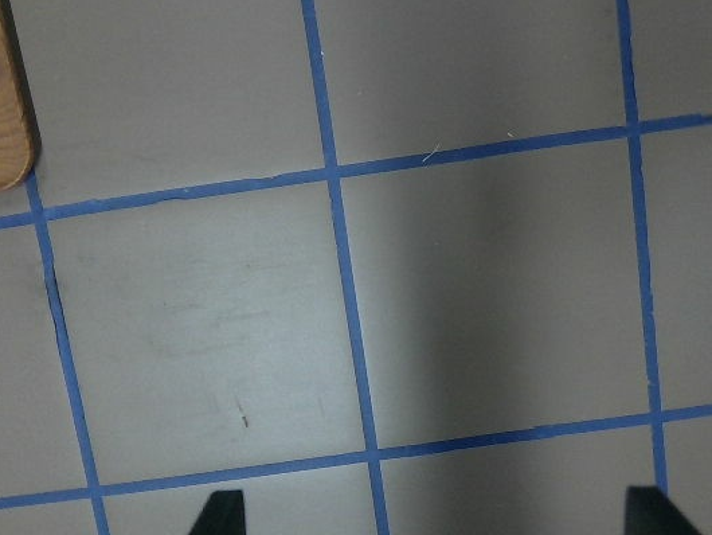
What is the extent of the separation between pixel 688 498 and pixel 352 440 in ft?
0.958

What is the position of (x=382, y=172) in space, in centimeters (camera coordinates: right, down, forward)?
(2.1, -7.6, 49.8)

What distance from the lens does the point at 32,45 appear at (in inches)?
19.71

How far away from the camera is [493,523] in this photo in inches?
20.76

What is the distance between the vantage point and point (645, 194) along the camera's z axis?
48.8 centimetres

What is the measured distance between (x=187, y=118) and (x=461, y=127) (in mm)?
217

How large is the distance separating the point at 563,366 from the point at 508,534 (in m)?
0.155

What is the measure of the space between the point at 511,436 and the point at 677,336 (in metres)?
0.160

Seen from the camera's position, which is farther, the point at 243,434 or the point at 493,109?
the point at 243,434

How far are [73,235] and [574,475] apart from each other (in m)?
0.462

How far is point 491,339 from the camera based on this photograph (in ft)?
1.669

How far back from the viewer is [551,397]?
1.679 feet

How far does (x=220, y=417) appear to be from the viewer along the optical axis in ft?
1.734

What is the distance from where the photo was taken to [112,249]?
1.695ft

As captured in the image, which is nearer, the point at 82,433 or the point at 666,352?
the point at 666,352

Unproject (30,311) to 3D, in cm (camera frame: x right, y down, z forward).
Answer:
(-26.9, 3.6, 52.6)

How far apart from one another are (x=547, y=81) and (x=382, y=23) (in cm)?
13.7

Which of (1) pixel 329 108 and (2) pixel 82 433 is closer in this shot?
(1) pixel 329 108

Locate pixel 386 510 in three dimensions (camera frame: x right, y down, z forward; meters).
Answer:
(0.026, 0.209, 0.531)

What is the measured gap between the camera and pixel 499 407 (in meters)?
0.515

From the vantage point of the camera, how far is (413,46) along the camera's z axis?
19.11 inches
